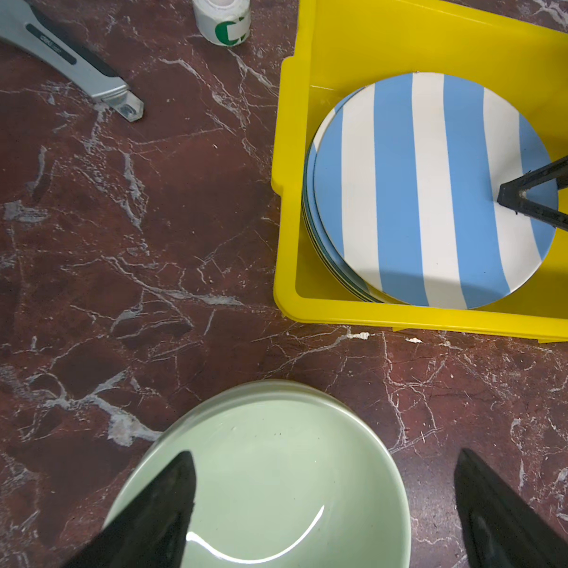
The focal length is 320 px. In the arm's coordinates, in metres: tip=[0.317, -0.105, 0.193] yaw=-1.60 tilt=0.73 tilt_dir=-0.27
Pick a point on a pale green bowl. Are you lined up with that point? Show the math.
Pale green bowl: at (264, 492)
Where the gripper would land if lowered vertically: (276, 401)
Gap right in the picture ~ -0.010 m
Gap up in the picture ~ -0.050 m
Picture right, in the arm's axes = (cos(yaw), sin(yaw)) = (cos(-1.60), sin(-1.60)) = (-0.029, -1.000)
Picture up, in the arm's axes = (-sin(yaw), cos(yaw)) = (1.000, -0.029)
Move = gap right * picture right + gap up * picture up = -0.010 * (-0.029, -1.000) + (-0.050) * (1.000, -0.029) = (-0.050, 0.011) m
New position = tip + move = (0.317, -0.105) + (-0.050, 0.011) = (0.267, -0.094) m
Length of the move = sqrt((-0.050)**2 + 0.011**2) = 0.051 m
Lined up (within 0.02 m)? 0.051 >= 0.02, so no
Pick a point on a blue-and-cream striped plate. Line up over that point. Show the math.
Blue-and-cream striped plate: at (427, 186)
Where the gripper would land if lowered vertically: (276, 401)
Gap right in the picture ~ 0.116 m
Gap up in the picture ~ 0.163 m
Picture right, in the arm's axes = (cos(yaw), sin(yaw)) = (cos(-1.60), sin(-1.60)) = (-0.029, -1.000)
Picture up, in the arm's axes = (-sin(yaw), cos(yaw)) = (1.000, -0.029)
Move = gap right * picture right + gap up * picture up = 0.116 * (-0.029, -1.000) + 0.163 * (1.000, -0.029) = (0.160, -0.121) m
New position = tip + move = (0.317, -0.105) + (0.160, -0.121) = (0.477, -0.226) m
Length of the move = sqrt(0.160**2 + (-0.121)**2) = 0.201 m
Lined up before the move (within 0.02 m)? 0.201 >= 0.02, so no
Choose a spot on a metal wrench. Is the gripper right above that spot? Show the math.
Metal wrench: at (52, 50)
Where the gripper would land if lowered vertically: (276, 401)
Gap right in the picture ~ -0.198 m
Gap up in the picture ~ 0.273 m
Picture right, in the arm's axes = (cos(yaw), sin(yaw)) = (cos(-1.60), sin(-1.60)) = (-0.029, -1.000)
Picture up, in the arm's axes = (-sin(yaw), cos(yaw)) = (1.000, -0.029)
Move = gap right * picture right + gap up * picture up = -0.198 * (-0.029, -1.000) + 0.273 * (1.000, -0.029) = (0.279, 0.190) m
New position = tip + move = (0.317, -0.105) + (0.279, 0.190) = (0.596, 0.085) m
Length of the move = sqrt(0.279**2 + 0.190**2) = 0.338 m
Lined up (within 0.02 m)? 0.338 >= 0.02, so no
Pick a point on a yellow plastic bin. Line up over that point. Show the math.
Yellow plastic bin: at (511, 323)
Where the gripper would land if lowered vertically: (276, 401)
Gap right in the picture ~ 0.145 m
Gap up in the picture ~ 0.051 m
Picture right, in the arm's axes = (cos(yaw), sin(yaw)) = (cos(-1.60), sin(-1.60)) = (-0.029, -1.000)
Picture up, in the arm's axes = (-sin(yaw), cos(yaw)) = (1.000, -0.029)
Move = gap right * picture right + gap up * picture up = 0.145 * (-0.029, -1.000) + 0.051 * (1.000, -0.029) = (0.047, -0.146) m
New position = tip + move = (0.317, -0.105) + (0.047, -0.146) = (0.364, -0.251) m
Length of the move = sqrt(0.047**2 + (-0.146)**2) = 0.153 m
Lined up before the move (within 0.02 m)? 0.153 >= 0.02, so no
